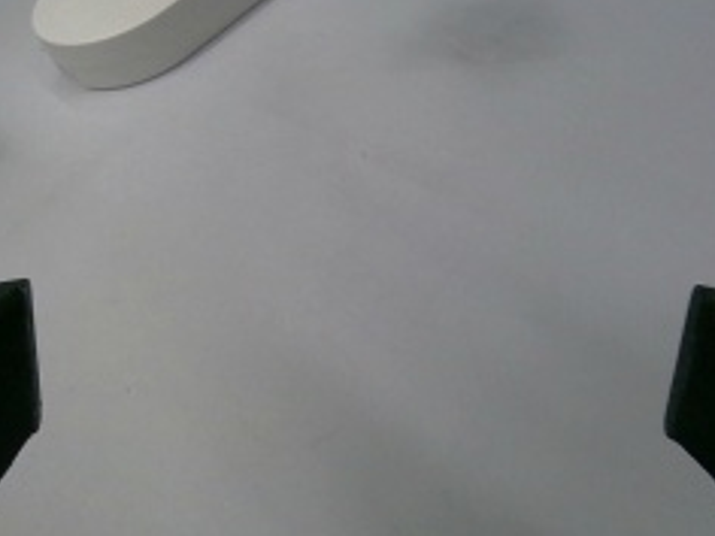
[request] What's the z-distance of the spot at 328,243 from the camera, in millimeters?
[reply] 241 mm
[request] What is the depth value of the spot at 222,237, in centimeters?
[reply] 25.4 cm
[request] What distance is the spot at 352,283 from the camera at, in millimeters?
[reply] 230 mm
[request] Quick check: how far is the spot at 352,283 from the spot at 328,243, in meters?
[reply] 0.020 m
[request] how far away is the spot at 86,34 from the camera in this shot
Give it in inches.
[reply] 12.1 in
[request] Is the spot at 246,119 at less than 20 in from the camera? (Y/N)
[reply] Y
